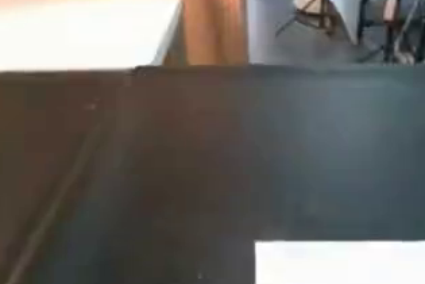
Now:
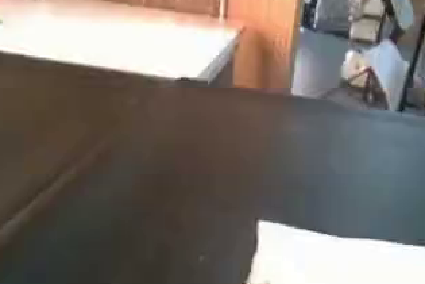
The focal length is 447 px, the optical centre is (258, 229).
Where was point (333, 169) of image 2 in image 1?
[309, 146]
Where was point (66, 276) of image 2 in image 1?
out of view
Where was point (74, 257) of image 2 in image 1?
out of view
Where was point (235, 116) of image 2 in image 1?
[200, 103]
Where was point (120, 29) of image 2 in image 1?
[59, 15]
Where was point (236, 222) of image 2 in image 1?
[227, 228]
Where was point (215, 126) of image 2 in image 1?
[183, 119]
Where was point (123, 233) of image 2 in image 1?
[121, 264]
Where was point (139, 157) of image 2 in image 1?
[116, 173]
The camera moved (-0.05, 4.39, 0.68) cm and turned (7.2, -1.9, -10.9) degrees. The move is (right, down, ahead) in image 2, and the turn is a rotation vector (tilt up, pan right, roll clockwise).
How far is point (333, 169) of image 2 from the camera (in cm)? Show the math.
Match in image 1: (309, 146)
Lens distortion: small
Corrected for the turn = (309, 146) rotated by (-7.2, 1.9, 10.9) degrees = (333, 215)
Parallax in y = 215 - 169 = 46 px
Pixels from centre = 215 - 229 = -14 px
Depth = (focal length * move down - pixels from centre * move ahead) / parallax = (447 * 4.39 - (-14) * 0.68) / 46 = (1962.33 - (-9.52)) / 46 = 1971.85 / 46 = 42.9 cm
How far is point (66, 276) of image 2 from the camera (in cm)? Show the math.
Match in image 1: out of view, so can't triangulate
Depth: about 26.5 cm
